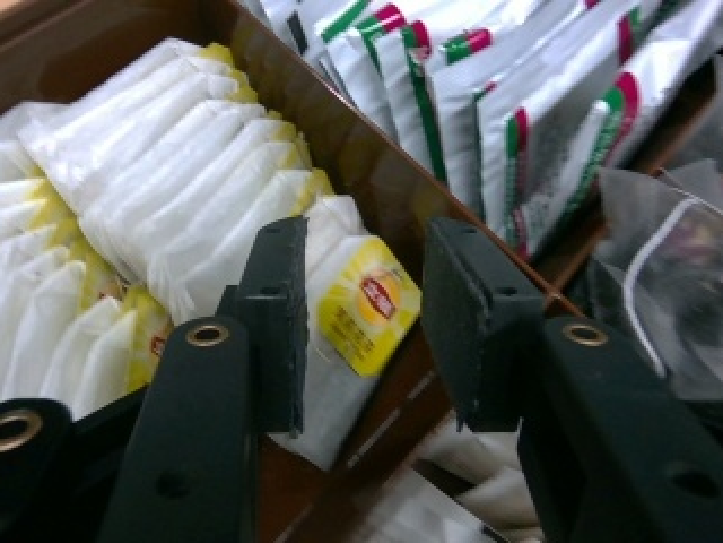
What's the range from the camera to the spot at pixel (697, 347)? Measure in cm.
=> 10.8 centimetres
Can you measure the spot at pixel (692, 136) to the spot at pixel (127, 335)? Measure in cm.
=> 15.1 centimetres
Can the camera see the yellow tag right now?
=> Yes
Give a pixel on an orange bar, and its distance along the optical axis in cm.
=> Orange bar not visible
